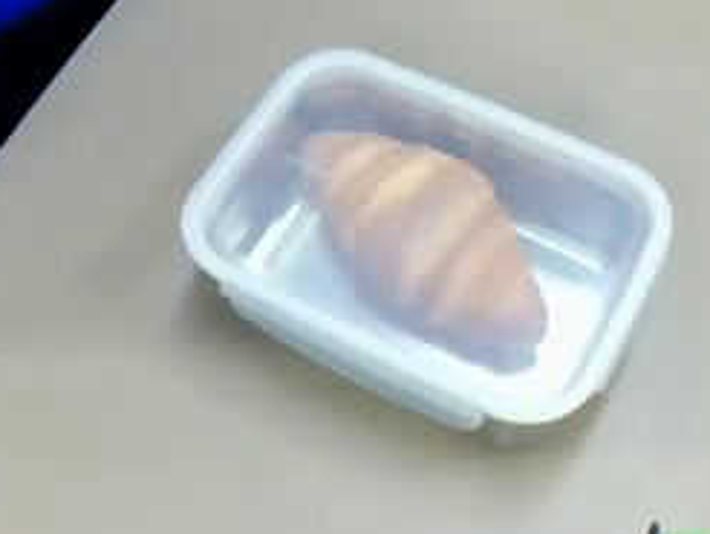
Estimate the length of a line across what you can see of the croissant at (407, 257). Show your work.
Actual size ≈ 7.6 cm
Endpoints: (355, 284), (505, 209)
Size in pixels = √((505 - 355)² + (284 - 209)²) = 168 px
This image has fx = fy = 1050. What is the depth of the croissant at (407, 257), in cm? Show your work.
Distance = focal length · actual size / size in pixels = 1050 · 7.6 / 168 = 47.5 cm
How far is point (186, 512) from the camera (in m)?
0.44
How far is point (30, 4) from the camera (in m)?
0.59
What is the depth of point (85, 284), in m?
0.50
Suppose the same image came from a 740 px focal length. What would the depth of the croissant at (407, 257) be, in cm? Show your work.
Distance = focal length · actual size / size in pixels = 740 · 7.6 / 168 = 33.5 cm
